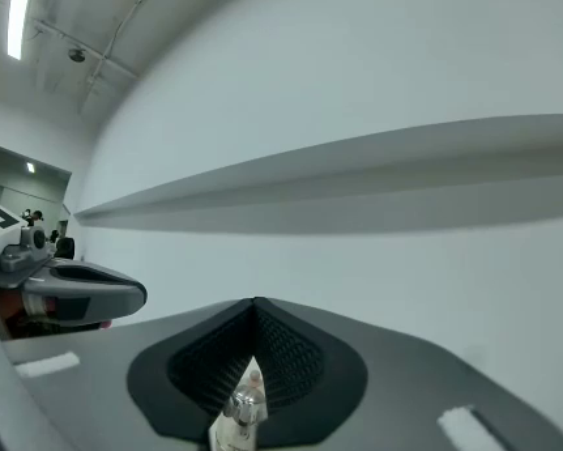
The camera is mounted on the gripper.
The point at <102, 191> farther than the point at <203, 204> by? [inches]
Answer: About 13.4 inches.
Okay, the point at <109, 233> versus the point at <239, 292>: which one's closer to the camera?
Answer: That's the point at <239, 292>.
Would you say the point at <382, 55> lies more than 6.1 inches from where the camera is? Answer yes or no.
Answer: Yes
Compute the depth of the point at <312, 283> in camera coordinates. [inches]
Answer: Close to 19.0 inches.
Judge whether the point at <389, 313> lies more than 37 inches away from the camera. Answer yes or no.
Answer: No
